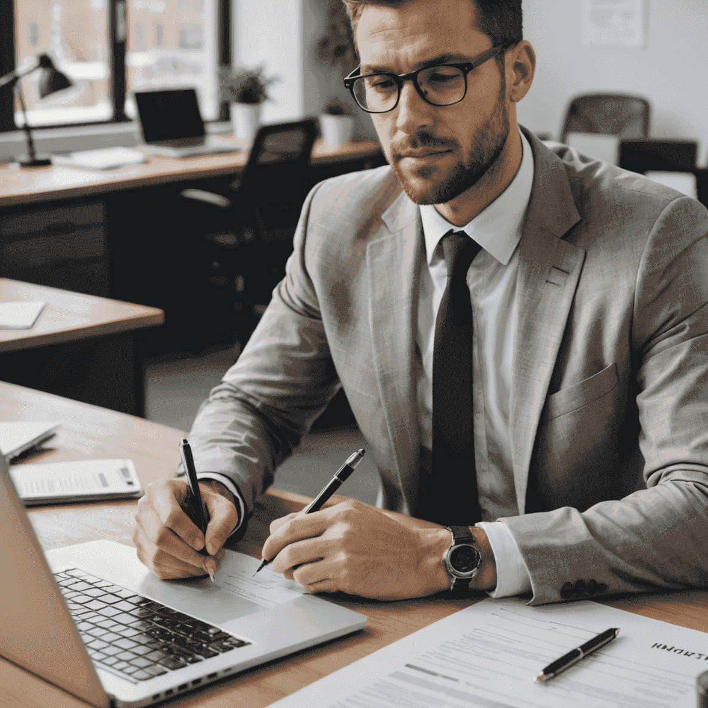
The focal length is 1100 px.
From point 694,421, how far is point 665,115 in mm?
4887

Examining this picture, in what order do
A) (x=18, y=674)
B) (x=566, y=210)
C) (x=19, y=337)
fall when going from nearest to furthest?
(x=18, y=674) < (x=566, y=210) < (x=19, y=337)

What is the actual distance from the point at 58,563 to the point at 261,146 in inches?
134

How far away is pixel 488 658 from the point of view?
0.99 meters

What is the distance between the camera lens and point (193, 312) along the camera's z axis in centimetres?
542

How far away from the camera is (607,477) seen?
141 cm

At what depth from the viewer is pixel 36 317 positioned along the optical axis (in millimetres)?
2316

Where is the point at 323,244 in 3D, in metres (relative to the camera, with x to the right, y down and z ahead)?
(-0.04, -0.16, 1.59)

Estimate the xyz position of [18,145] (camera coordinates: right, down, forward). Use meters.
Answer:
(-1.53, -0.95, 5.02)

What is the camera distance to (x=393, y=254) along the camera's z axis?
1.53 meters

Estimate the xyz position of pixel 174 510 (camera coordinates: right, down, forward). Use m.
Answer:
(-0.20, 0.17, 1.20)

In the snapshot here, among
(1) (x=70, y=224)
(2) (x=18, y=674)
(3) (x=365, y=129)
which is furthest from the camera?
(3) (x=365, y=129)

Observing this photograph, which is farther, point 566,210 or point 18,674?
point 566,210

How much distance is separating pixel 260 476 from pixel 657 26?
196 inches

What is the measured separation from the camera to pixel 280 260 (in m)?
4.64

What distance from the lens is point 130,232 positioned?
5193 millimetres

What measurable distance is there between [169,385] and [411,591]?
11.7 ft

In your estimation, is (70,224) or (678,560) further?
(70,224)

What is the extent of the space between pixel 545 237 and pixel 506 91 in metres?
0.20

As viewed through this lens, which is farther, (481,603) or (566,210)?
(566,210)

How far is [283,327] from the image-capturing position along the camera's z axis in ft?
5.34

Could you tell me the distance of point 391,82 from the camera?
1.38m

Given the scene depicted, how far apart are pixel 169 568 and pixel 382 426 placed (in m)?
0.43
